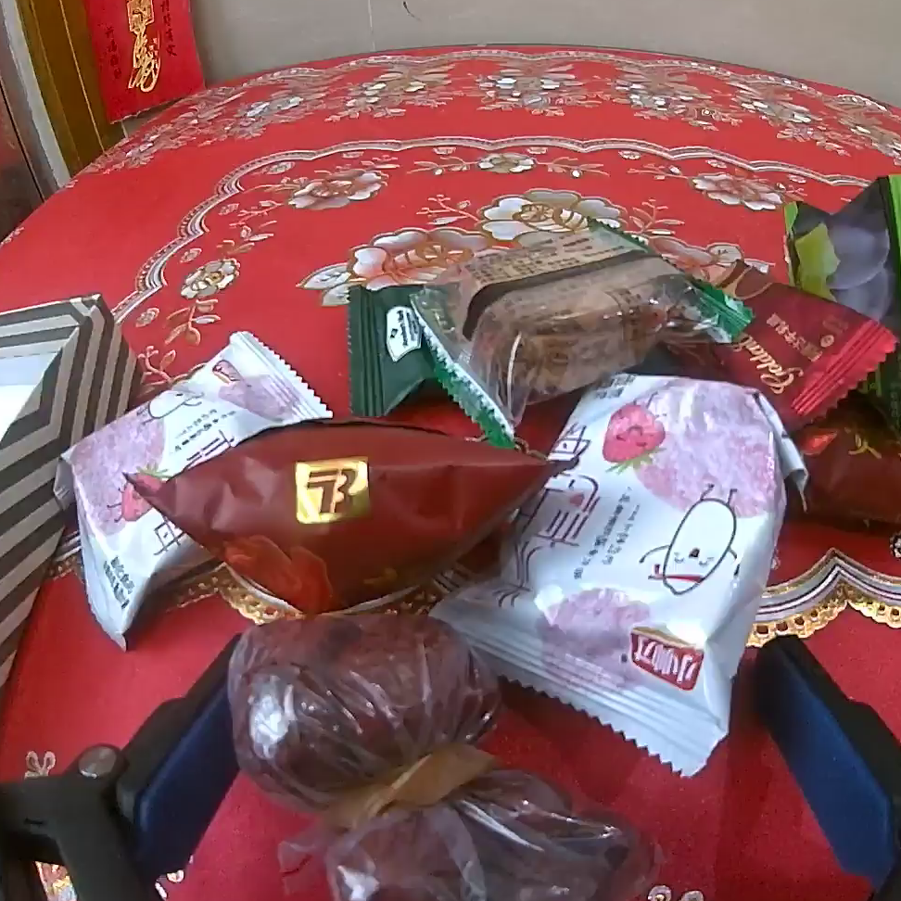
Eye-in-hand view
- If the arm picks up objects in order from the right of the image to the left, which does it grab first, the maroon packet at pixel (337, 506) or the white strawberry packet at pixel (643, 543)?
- The white strawberry packet.
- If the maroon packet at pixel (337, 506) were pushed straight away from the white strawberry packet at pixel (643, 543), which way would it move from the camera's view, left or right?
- Left.
